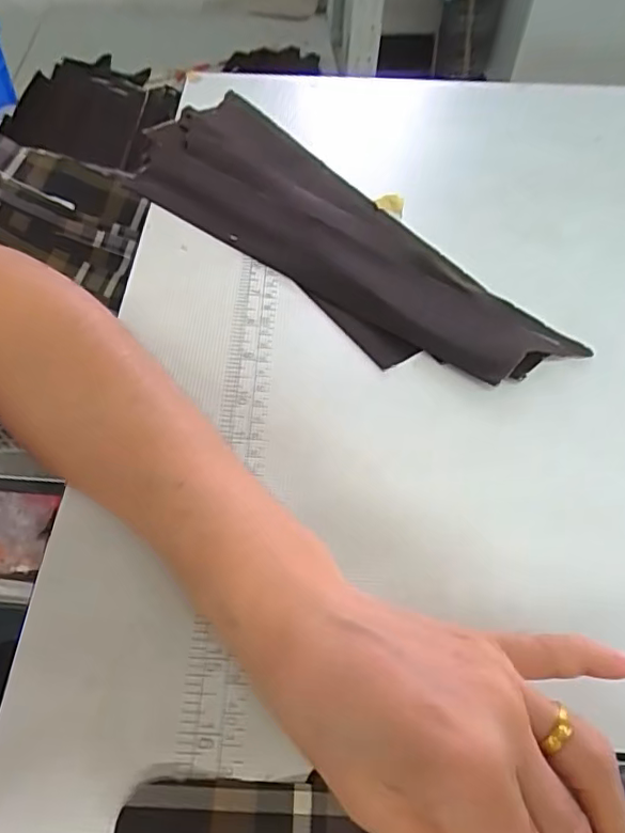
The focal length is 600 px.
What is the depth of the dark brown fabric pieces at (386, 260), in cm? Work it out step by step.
Opposite edges: (159, 124), (513, 378)
True size ≈ 27.5 cm
Apparent size = √((513 − 159)² + (378 − 124)²) = 436 px
Distance = focal length × true size ÷ apparent size = 600 × 27.5 ÷ 436 = 37.8 cm
